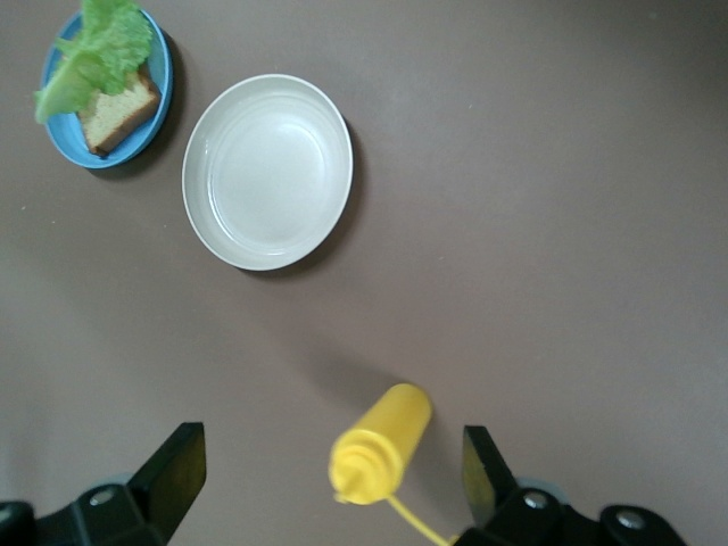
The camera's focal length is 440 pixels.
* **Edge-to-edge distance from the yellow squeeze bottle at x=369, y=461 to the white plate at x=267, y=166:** 0.149 m
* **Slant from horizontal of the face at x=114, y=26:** 10°
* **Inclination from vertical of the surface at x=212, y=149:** 62°
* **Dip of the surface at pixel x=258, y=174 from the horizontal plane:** 2°
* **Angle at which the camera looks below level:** 71°
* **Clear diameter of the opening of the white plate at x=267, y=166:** 0.186 m
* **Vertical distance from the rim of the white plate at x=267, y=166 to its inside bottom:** 0.022 m
